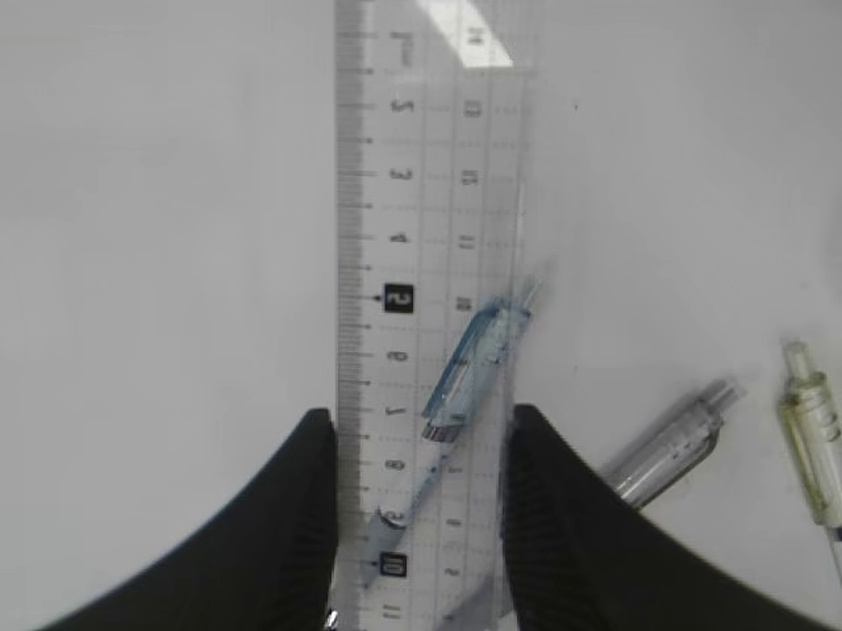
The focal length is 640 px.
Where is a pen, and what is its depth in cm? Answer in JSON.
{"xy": [495, 329], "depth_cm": 11.4}
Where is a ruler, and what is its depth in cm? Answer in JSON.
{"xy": [430, 71], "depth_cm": 10.2}
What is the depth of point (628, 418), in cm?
21.8
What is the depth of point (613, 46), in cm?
20.3
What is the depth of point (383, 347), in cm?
11.0
